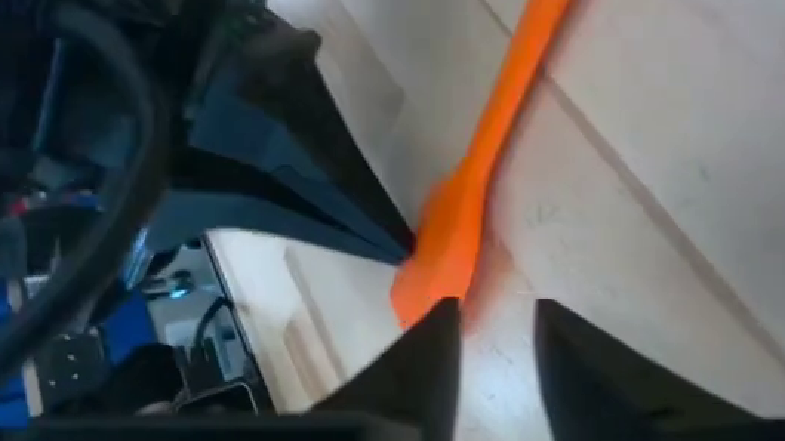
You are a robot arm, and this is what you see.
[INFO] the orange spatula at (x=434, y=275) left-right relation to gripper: Left.
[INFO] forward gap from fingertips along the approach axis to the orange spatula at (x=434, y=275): 4 centimeters.
